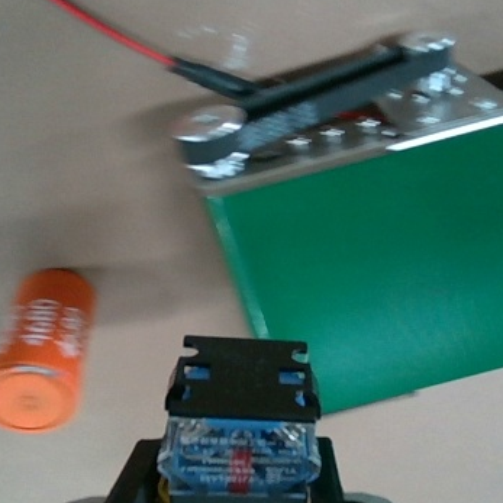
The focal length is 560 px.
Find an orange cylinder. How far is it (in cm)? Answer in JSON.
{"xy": [31, 381], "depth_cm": 25.8}
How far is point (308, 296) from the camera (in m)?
0.264
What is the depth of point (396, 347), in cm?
29.0
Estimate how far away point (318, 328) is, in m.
0.276
